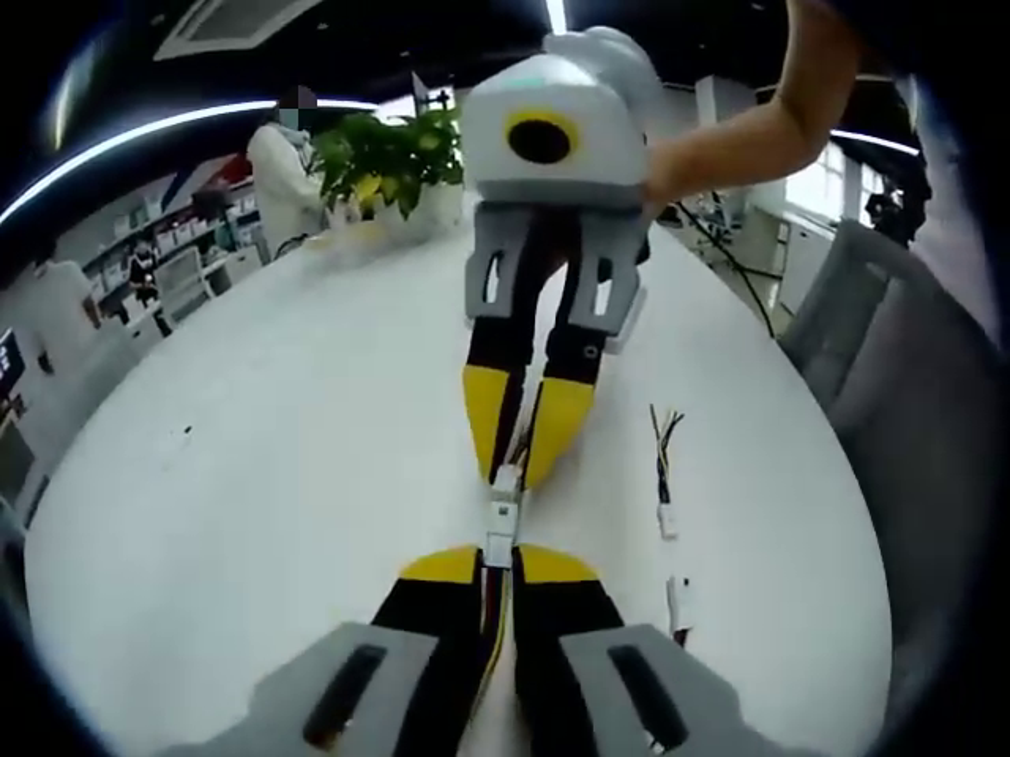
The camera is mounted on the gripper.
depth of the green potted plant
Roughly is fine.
Somewhere near 493 mm.
